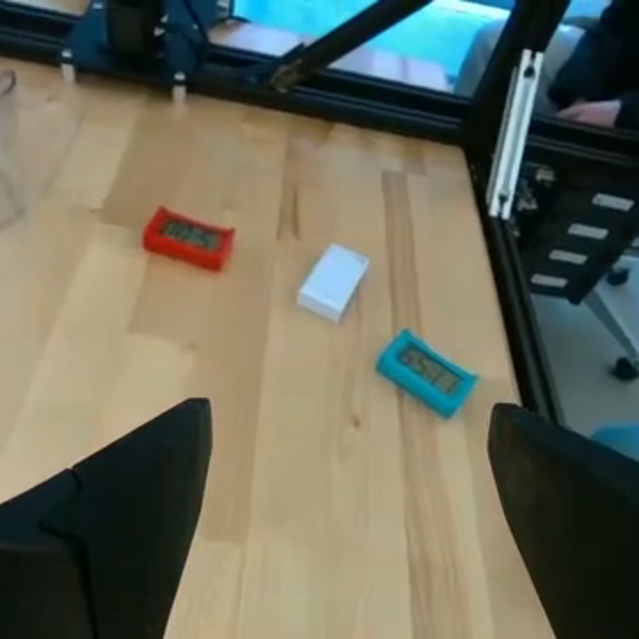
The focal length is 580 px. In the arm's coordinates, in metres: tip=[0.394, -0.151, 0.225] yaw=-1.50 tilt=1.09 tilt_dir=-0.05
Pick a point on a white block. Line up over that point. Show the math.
White block: at (332, 281)
Where the gripper would land: below the image
Error right in the image ≈ 0.062 m
Error up in the image ≈ 0.255 m
Image right, in the arm's axes = (cos(yaw), sin(yaw)) = (cos(-1.50), sin(-1.50)) = (0.071, -0.997)
Image up, in the arm's axes = (-sin(yaw), cos(yaw)) = (0.997, 0.071)
Move = error right * image right + error up * image up = 0.062 * (0.071, -0.997) + 0.255 * (0.997, 0.071) = (0.259, -0.044) m
Goal = tip + move = (0.394, -0.151) + (0.259, -0.044) = (0.653, -0.195) m
Distance to move = sqrt(0.259^2 + (-0.044)^2) = 0.263 m
Lined up to begin with (within 0.02 m)? 0.263 >= 0.02, so no
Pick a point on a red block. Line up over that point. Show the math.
Red block: at (187, 238)
Where the gripper would land: below the image
Error right in the image ≈ -0.050 m
Error up in the image ≈ 0.280 m
Image right, in the arm's axes = (cos(yaw), sin(yaw)) = (cos(-1.50), sin(-1.50)) = (0.071, -0.997)
Image up, in the arm's axes = (-sin(yaw), cos(yaw)) = (0.997, 0.071)
Move = error right * image right + error up * image up = -0.050 * (0.071, -0.997) + 0.280 * (0.997, 0.071) = (0.276, 0.070) m
Goal = tip + move = (0.394, -0.151) + (0.276, 0.070) = (0.670, -0.081) m
Distance to move = sqrt(0.276^2 + 0.070^2) = 0.285 m
Lined up to begin with (within 0.02 m)? 0.285 >= 0.02, so no
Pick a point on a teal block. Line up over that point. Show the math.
Teal block: at (426, 371)
Where the gripper would land: below the image
Error right in the image ≈ 0.127 m
Error up in the image ≈ 0.183 m
Image right, in the arm's axes = (cos(yaw), sin(yaw)) = (cos(-1.50), sin(-1.50)) = (0.071, -0.997)
Image up, in the arm's axes = (-sin(yaw), cos(yaw)) = (0.997, 0.071)
Move = error right * image right + error up * image up = 0.127 * (0.071, -0.997) + 0.183 * (0.997, 0.071) = (0.191, -0.114) m
Goal = tip + move = (0.394, -0.151) + (0.191, -0.114) = (0.585, -0.265) m
Distance to move = sqrt(0.191^2 + (-0.114)^2) = 0.222 m
Lined up to begin with (within 0.02 m)? 0.222 >= 0.02, so no
